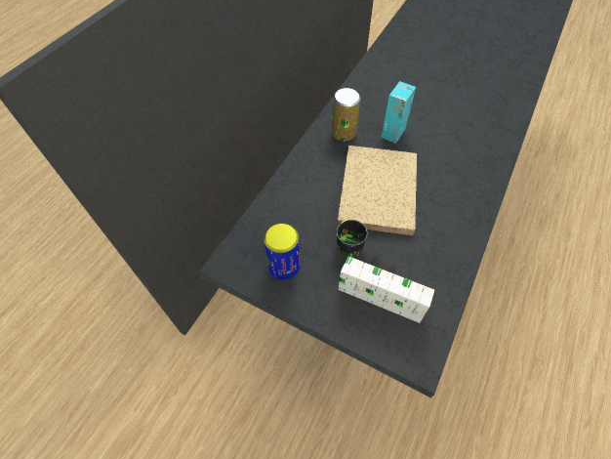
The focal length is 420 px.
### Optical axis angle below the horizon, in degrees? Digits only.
57

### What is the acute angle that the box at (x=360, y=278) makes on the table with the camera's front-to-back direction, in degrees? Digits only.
64

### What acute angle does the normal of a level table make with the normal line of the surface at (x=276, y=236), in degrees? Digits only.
0

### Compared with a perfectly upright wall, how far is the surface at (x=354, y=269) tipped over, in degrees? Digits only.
90

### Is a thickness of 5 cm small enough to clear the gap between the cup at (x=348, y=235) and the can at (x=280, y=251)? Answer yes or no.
yes

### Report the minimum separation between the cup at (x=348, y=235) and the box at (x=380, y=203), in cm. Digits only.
2

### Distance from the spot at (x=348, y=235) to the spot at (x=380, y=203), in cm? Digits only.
11

